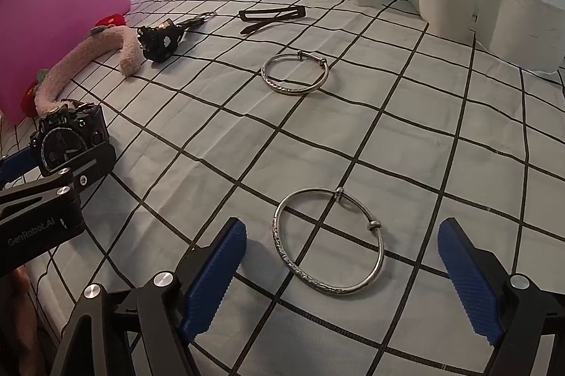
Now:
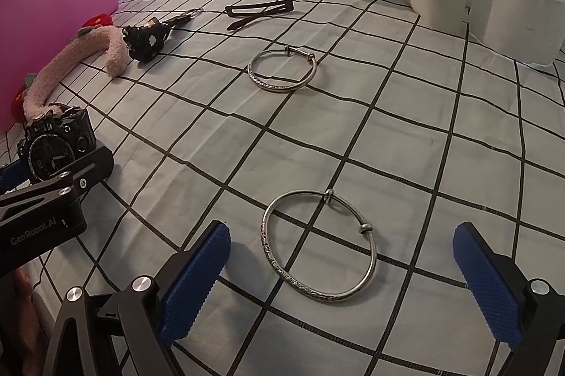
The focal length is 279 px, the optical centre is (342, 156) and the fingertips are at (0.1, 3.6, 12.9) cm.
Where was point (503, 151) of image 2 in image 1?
[507, 155]
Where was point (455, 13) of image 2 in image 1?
[462, 22]
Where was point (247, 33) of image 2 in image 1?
[260, 37]
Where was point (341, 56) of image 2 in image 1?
[352, 61]
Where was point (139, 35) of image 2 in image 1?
[154, 36]
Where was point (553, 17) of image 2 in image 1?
[556, 25]
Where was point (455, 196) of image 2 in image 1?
[461, 196]
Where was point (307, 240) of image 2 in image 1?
[317, 235]
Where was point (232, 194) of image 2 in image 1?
[244, 190]
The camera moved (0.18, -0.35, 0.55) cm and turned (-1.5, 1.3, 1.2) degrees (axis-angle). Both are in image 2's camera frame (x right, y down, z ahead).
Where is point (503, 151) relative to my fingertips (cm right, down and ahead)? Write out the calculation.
Match in image 1: (507, 155)
Lens distortion: too large to triangulate
Depth by eye ≈ 14.1 cm
Right of the camera ≈ 9.2 cm
Down from the camera ≈ -0.3 cm
From the fingertips = (right, down, depth) - fingertips = (9.2, -0.3, 14.1) - (0.1, 3.6, 12.9) = (9.1, -3.9, 1.2) cm
Between the fingers? no
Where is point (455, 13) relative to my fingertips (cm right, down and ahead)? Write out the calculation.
Match in image 1: (462, 22)
Lens distortion: too large to triangulate
Depth by eye ≈ 20.1 cm
Right of the camera ≈ 9.6 cm
Down from the camera ≈ -12.1 cm
From the fingertips = (right, down, depth) - fingertips = (9.6, -12.1, 20.1) - (0.1, 3.6, 12.9) = (9.5, -15.7, 7.2) cm
Between the fingers? no
